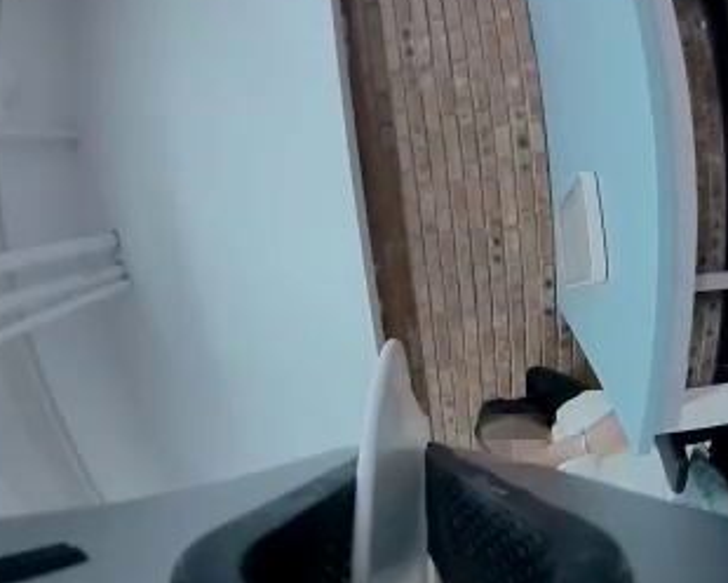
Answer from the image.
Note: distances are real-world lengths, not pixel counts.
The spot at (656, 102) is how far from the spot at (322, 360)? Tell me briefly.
Close to 1.34 m.
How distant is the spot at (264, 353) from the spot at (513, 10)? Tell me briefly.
approx 1.66 m
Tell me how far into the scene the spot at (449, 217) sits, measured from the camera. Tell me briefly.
Estimated at 1.24 m.
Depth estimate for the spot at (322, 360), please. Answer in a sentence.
I'd say 1.44 m.
